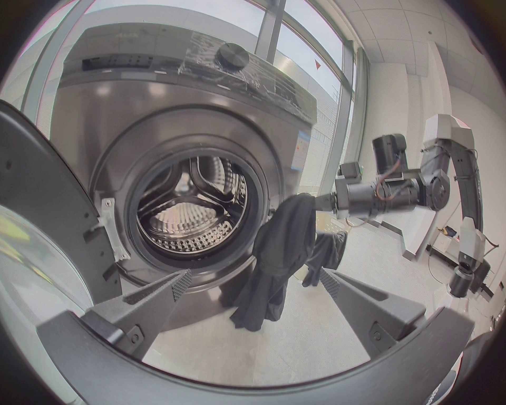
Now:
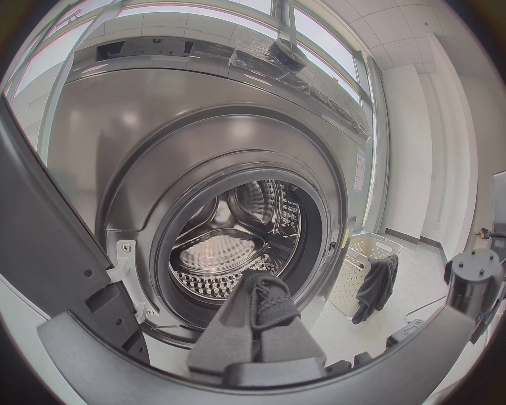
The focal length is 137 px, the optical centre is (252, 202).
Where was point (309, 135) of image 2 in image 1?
[244, 122]
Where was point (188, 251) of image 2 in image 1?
[157, 218]
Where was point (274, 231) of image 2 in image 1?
[234, 201]
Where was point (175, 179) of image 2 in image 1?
[141, 156]
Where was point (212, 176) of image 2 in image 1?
[165, 154]
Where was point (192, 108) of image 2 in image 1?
[152, 108]
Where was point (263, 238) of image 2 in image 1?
[223, 206]
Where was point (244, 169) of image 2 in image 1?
[187, 148]
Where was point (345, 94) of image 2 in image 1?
[292, 85]
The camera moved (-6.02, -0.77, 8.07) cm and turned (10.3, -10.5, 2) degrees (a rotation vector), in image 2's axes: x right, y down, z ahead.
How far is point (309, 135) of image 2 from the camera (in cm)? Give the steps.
Match in image 1: (244, 122)
Lens distortion: too large to triangulate
Estimated depth ≈ 18.9 cm
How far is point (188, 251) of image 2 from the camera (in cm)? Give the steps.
Match in image 1: (157, 218)
Lens distortion: too large to triangulate
Estimated depth ≈ 43.5 cm
